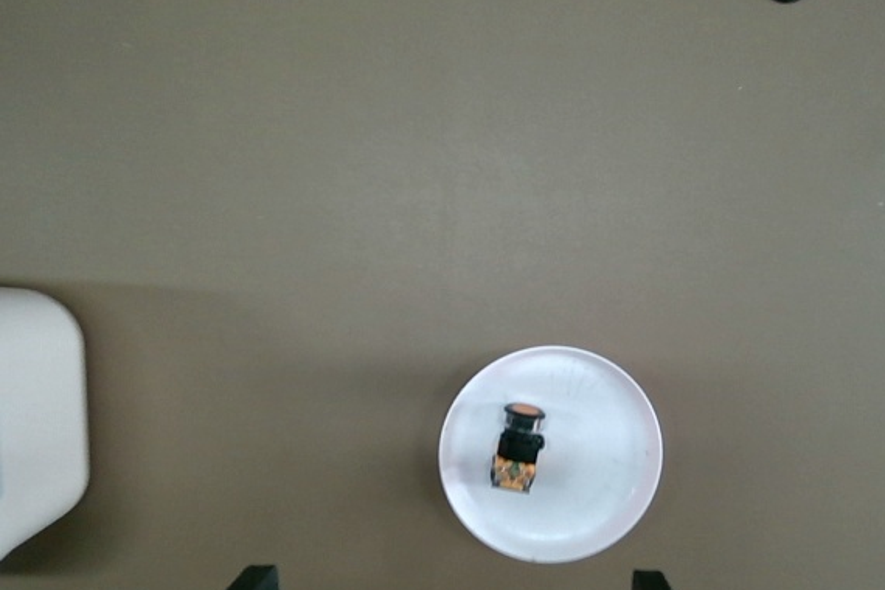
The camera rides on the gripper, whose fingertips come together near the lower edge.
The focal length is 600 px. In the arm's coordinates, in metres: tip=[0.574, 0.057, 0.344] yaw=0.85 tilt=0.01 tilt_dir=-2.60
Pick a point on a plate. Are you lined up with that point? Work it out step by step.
Plate: at (595, 486)
Spot straight below the gripper: (486, 391)
Gap right in the picture ~ 0.092 m
Gap up in the picture ~ -0.085 m
Picture right, in the arm's axes = (cos(yaw), sin(yaw)) = (cos(0.85), sin(0.85)) = (0.660, 0.751)
Picture up, in the arm's axes = (-sin(yaw), cos(yaw)) = (-0.751, 0.660)
Move = gap right * picture right + gap up * picture up = 0.092 * (0.660, 0.751) + (-0.085) * (-0.751, 0.660) = (0.125, 0.013) m
New position = tip + move = (0.574, 0.057) + (0.125, 0.013) = (0.699, 0.070) m
Length of the move = sqrt(0.125**2 + 0.013**2) = 0.126 m
Lined up (within 0.02 m)? 0.126 >= 0.02, so no
